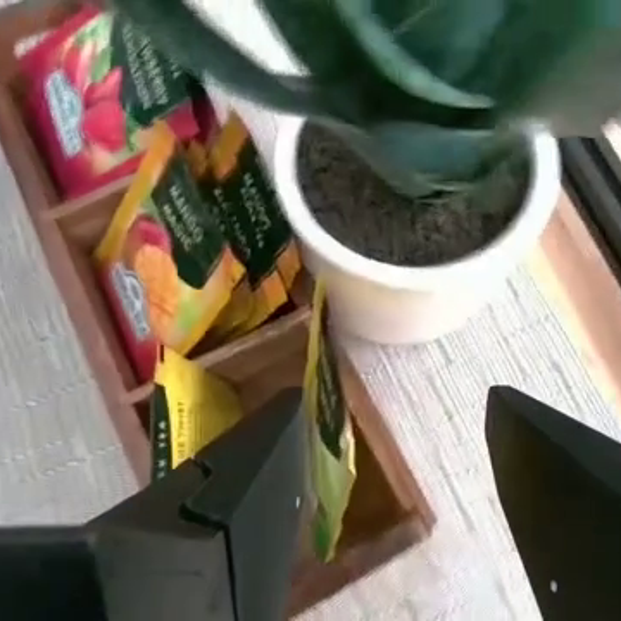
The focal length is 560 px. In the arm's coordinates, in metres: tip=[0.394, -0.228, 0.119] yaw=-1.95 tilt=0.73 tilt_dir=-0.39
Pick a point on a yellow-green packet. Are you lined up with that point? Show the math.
Yellow-green packet: pixel (330, 433)
Spot straight below the gripper: (384, 454)
Gap right in the image ~ -0.017 m
Gap up in the image ~ 0.001 m
Image right, in the arm's axes = (cos(yaw), sin(yaw)) = (cos(-1.95), sin(-1.95)) = (-0.370, -0.929)
Image up, in the arm's axes = (-sin(yaw), cos(yaw)) = (0.929, -0.370)
Move = gap right * image right + gap up * image up = -0.017 * (-0.370, -0.929) + 0.001 * (0.929, -0.370) = (0.007, 0.015) m
Target = tip + move = (0.394, -0.228) + (0.007, 0.015) = (0.401, -0.213) m
Distance to move = sqrt(0.007**2 + 0.015**2) = 0.017 m
Lined up (within 0.02 m)? 0.017 < 0.02, so yes
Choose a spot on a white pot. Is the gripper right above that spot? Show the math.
White pot: pixel (413, 244)
Spot straight below the gripper: (384, 454)
Gap right in the image ~ 0.009 m
Gap up in the image ~ 0.062 m
Image right, in the arm's axes = (cos(yaw), sin(yaw)) = (cos(-1.95), sin(-1.95)) = (-0.370, -0.929)
Image up, in the arm's axes = (-sin(yaw), cos(yaw)) = (0.929, -0.370)
Move = gap right * image right + gap up * image up = 0.009 * (-0.370, -0.929) + 0.062 * (0.929, -0.370) = (0.054, -0.031) m
Target = tip + move = (0.394, -0.228) + (0.054, -0.031) = (0.448, -0.259) m
Distance to move = sqrt(0.054**2 + (-0.031)**2) = 0.062 m
Lined up (within 0.02 m)? 0.062 >= 0.02, so no
